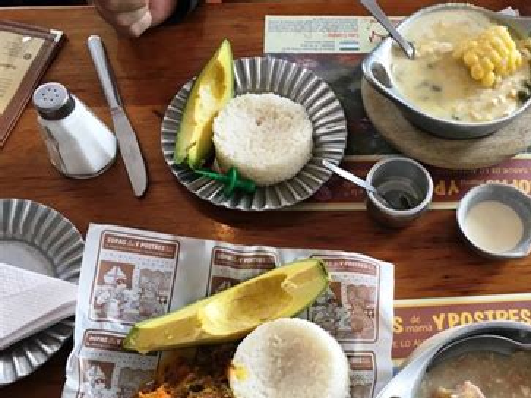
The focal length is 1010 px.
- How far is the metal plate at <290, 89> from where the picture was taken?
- 106.5 cm
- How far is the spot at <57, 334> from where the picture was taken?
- 91.0 cm
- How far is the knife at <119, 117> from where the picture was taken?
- 103.1 cm
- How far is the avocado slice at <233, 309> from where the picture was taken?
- 93.8 cm
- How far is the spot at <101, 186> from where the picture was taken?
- 100.0 cm
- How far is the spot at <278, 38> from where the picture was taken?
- 110.7 cm
